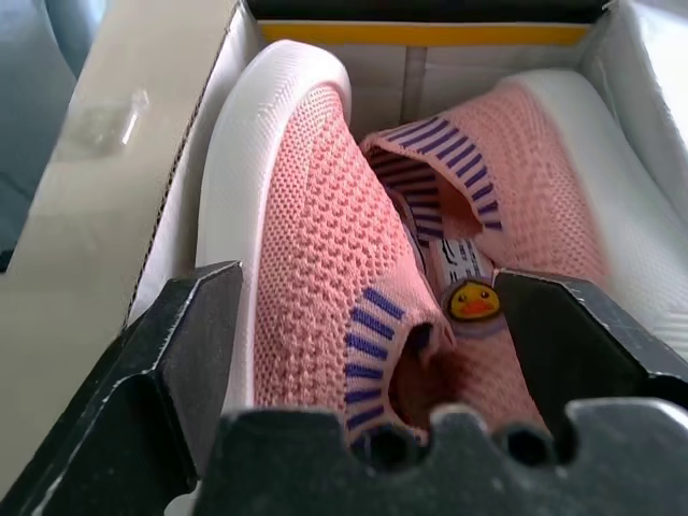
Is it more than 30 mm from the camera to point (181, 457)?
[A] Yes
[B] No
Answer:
[A]
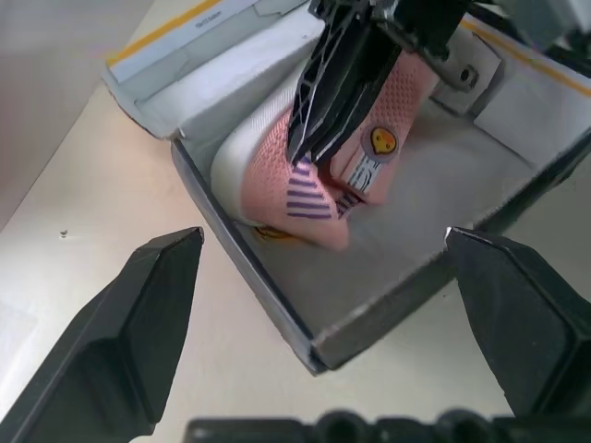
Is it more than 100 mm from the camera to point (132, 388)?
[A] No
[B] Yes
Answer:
[A]
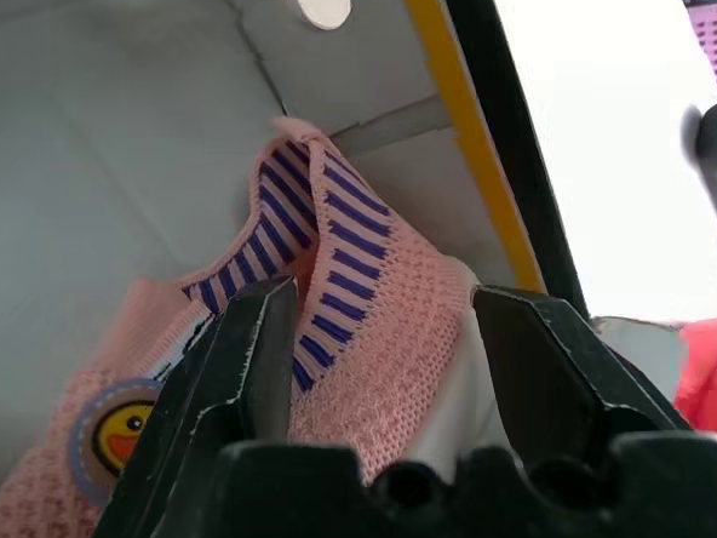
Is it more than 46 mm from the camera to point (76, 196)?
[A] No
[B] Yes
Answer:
[B]
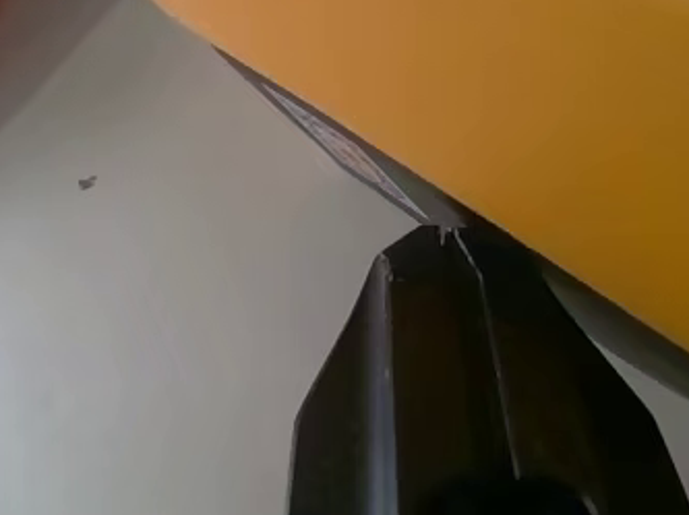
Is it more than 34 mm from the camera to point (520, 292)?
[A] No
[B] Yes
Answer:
[B]
